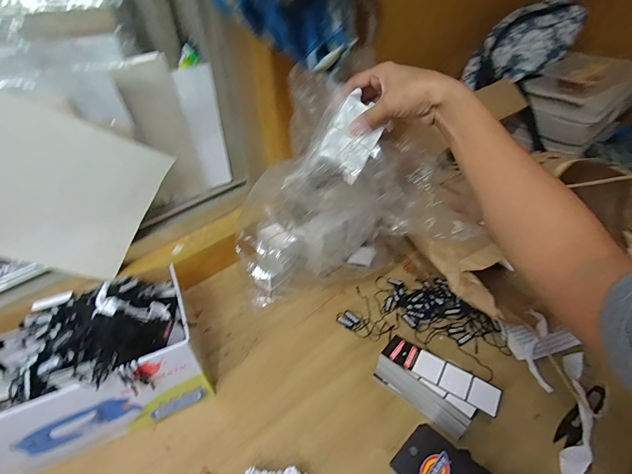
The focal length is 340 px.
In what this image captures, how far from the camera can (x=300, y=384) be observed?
1.505ft

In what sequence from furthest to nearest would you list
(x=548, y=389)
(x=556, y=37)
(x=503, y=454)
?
(x=556, y=37)
(x=548, y=389)
(x=503, y=454)

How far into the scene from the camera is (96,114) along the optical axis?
0.404 metres

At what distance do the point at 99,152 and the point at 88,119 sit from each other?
4.3 cm

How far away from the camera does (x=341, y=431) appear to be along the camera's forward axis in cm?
41.6

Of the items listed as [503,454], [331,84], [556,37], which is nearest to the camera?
[331,84]

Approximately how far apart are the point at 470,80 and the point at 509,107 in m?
0.114

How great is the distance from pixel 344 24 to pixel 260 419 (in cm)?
45.1

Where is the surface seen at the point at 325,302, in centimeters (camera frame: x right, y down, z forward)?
(1.5, 10.3, 54.5)

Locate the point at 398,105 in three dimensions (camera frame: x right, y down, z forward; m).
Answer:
(0.080, -0.128, 0.334)

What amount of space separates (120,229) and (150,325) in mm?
196

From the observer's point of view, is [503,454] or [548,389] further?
[548,389]

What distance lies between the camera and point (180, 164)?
52.6cm

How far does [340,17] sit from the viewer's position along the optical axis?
31.8 cm

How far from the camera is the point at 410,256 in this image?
62.2 centimetres

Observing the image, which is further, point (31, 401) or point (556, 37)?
point (556, 37)

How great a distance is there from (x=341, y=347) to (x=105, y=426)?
299 mm

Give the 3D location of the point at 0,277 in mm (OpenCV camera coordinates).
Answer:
(-419, 53, 458)

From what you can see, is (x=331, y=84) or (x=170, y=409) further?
(x=170, y=409)

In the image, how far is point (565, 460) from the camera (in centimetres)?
38.1

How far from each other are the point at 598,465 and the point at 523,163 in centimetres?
33.9

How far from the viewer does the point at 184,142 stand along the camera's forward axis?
513 millimetres

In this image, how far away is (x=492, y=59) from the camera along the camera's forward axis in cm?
69.1
